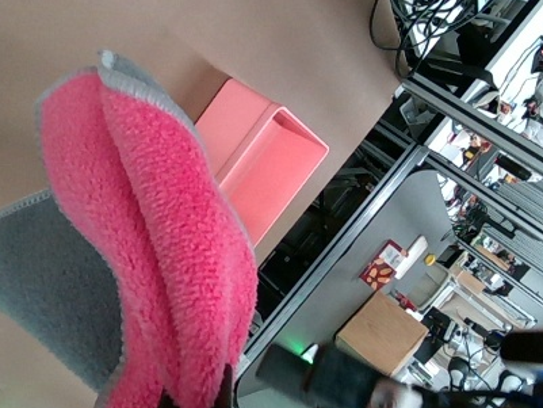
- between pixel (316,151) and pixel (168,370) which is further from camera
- Pixel (316,151) is further away.
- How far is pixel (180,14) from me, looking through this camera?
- Close to 0.605 m.
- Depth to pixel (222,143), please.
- Depth: 0.741 m.
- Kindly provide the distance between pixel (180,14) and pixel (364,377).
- Close to 0.496 m.
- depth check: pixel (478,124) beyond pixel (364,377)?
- Yes
